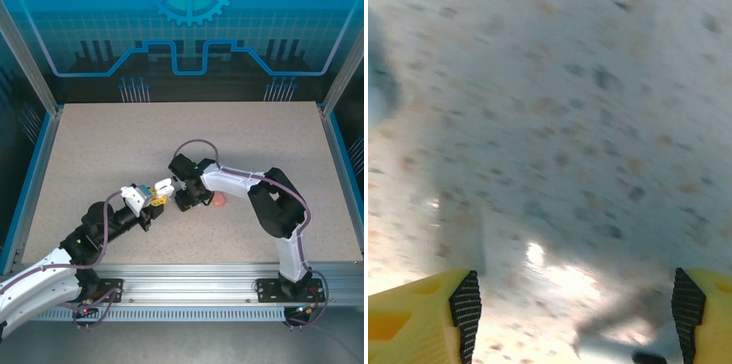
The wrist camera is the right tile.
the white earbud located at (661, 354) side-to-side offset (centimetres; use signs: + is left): -2.4
